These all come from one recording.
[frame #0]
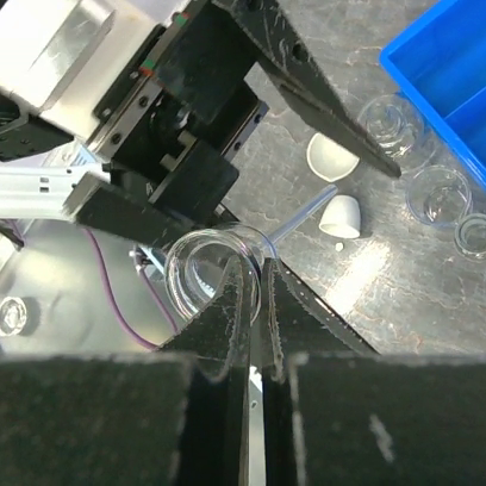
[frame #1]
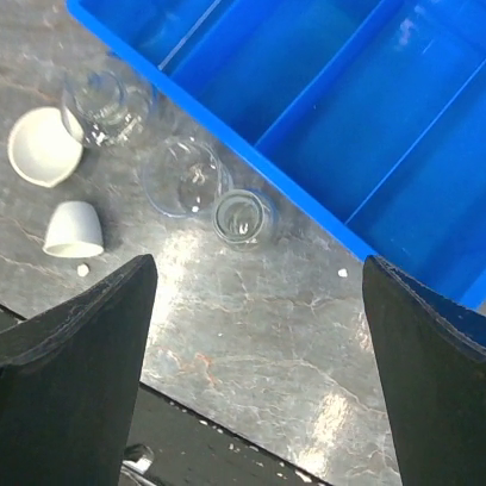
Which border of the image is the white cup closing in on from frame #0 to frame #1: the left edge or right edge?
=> Left edge
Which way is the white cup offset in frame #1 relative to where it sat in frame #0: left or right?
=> Left
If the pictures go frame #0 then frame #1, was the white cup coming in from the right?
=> Yes
